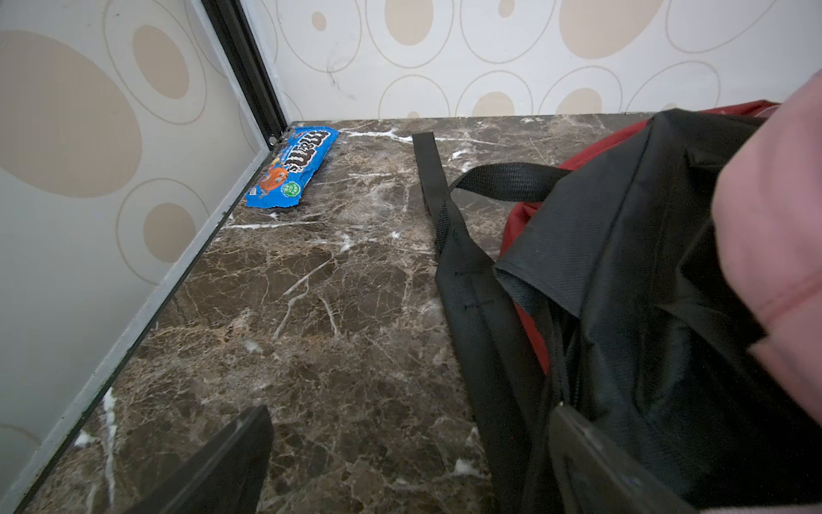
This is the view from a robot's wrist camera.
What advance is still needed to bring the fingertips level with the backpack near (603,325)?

Roughly 3.8 cm.

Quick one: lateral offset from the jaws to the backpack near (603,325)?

Roughly 8.6 cm right.

